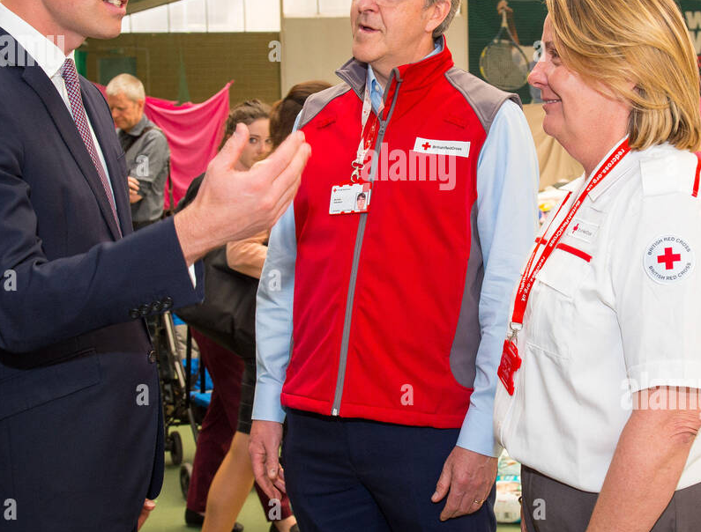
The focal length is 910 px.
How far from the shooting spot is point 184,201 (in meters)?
3.23

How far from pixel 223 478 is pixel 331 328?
1.49 meters

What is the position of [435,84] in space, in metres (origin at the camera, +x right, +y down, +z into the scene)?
(0.17, -0.37, 1.85)

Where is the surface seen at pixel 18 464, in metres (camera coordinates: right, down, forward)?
(-0.46, 0.27, 1.32)

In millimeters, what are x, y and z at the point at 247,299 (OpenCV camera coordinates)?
(-343, 112, 3100)

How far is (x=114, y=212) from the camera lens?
4.67ft

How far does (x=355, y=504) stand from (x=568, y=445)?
58 cm

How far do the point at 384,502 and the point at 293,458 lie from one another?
0.21 m

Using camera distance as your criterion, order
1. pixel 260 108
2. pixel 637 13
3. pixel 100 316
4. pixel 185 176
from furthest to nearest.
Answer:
pixel 185 176, pixel 260 108, pixel 637 13, pixel 100 316

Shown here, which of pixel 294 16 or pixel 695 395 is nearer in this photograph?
pixel 695 395

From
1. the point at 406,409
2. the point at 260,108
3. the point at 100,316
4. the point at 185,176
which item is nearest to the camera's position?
the point at 100,316

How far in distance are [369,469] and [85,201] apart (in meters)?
0.77

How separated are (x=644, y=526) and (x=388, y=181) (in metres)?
0.82

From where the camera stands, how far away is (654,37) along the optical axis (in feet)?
4.48

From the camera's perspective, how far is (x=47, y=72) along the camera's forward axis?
1372mm

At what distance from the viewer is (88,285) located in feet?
3.75

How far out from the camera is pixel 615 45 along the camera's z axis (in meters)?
1.38

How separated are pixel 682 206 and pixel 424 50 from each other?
78cm

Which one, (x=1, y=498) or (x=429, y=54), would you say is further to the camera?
(x=429, y=54)

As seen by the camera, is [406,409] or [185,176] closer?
[406,409]

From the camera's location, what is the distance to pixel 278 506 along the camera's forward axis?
7.16 feet

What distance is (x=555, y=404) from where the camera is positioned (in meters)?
1.38

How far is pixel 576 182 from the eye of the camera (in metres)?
1.62
